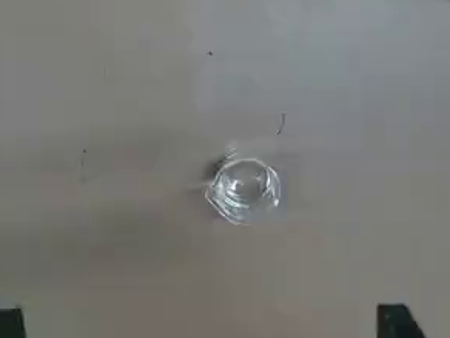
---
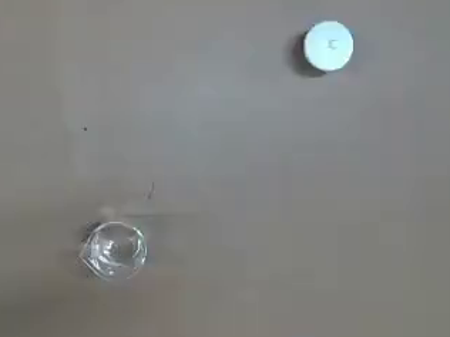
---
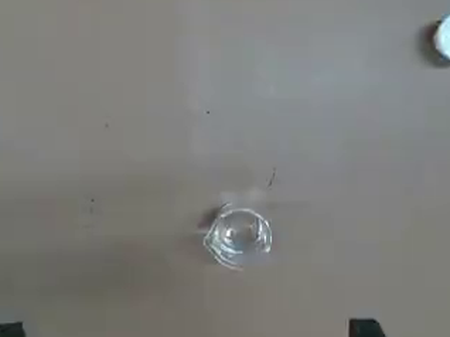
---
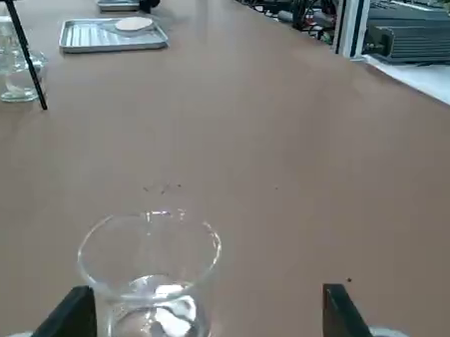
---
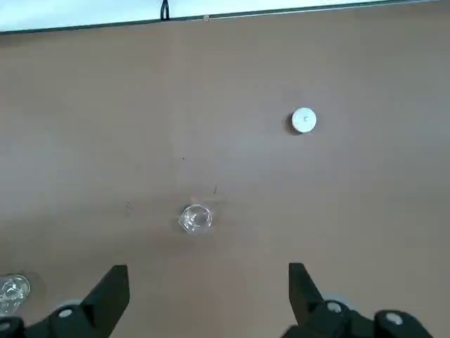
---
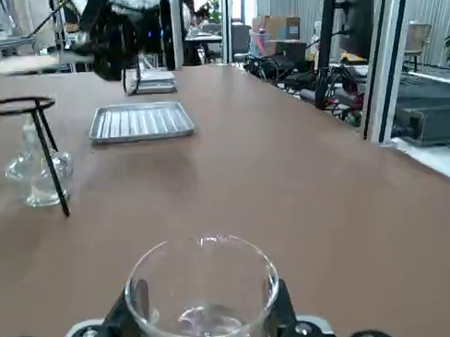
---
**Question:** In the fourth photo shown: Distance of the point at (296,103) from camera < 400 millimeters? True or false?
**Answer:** false

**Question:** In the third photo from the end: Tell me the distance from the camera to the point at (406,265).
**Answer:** The camera is 255 millimeters from the point at (406,265).

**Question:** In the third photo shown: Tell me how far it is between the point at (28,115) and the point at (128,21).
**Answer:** I'd say 147 millimeters.

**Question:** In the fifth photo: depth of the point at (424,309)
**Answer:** That's 614 millimeters.

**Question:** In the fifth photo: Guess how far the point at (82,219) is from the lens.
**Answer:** About 600 millimeters.

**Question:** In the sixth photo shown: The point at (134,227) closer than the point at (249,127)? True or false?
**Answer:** true

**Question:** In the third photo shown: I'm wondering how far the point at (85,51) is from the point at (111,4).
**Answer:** Close to 57 millimeters.

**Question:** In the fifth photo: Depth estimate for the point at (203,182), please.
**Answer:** It's about 603 millimeters away.

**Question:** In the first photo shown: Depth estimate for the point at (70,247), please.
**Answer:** About 606 millimeters.

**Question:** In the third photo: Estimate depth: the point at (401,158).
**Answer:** 587 millimeters.

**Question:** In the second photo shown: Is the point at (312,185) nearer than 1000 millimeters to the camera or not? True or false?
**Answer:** true

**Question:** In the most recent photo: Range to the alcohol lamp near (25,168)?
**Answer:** Roughly 426 millimeters.

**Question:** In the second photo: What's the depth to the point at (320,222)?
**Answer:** Around 626 millimeters.

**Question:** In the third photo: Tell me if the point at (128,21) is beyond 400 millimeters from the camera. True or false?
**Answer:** true

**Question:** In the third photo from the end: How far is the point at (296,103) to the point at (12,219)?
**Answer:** My estimate is 351 millimeters.

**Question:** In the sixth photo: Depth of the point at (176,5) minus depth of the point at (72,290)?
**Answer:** by 179 millimeters

